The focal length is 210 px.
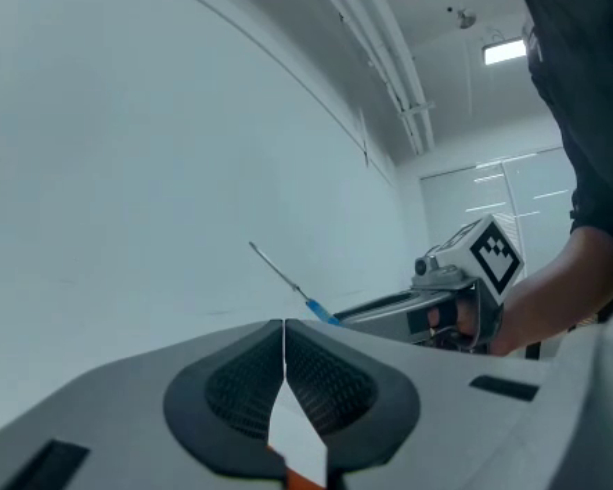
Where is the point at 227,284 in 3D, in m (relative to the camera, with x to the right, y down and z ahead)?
(-0.205, 0.107, 0.523)

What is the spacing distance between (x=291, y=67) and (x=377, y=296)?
4.923 ft

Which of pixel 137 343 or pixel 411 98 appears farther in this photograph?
pixel 411 98

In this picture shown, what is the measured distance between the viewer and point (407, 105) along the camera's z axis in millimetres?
1590

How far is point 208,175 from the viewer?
1.600ft

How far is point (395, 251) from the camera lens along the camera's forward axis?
1.960 m

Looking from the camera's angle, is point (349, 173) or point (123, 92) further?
point (349, 173)

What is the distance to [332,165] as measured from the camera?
41.73 inches

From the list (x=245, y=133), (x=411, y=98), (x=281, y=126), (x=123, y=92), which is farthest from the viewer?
(x=411, y=98)

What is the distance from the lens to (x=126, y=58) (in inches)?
10.98

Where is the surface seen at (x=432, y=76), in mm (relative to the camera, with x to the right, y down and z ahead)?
(1629, -2024, 1933)

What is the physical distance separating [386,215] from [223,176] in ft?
5.347

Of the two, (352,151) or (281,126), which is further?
(352,151)

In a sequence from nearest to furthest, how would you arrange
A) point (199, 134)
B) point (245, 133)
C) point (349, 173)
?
point (199, 134), point (245, 133), point (349, 173)

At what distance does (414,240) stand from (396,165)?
3.154 feet

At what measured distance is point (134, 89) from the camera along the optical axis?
1.030 ft

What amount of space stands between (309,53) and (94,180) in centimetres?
146.6

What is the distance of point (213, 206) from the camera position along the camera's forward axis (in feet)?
1.641

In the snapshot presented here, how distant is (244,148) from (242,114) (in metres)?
0.131

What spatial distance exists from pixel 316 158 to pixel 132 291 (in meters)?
0.872

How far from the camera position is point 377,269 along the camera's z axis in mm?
1482

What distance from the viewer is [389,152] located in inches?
92.41

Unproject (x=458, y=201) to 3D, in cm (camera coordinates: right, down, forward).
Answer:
(177.8, -46.7, 214.3)
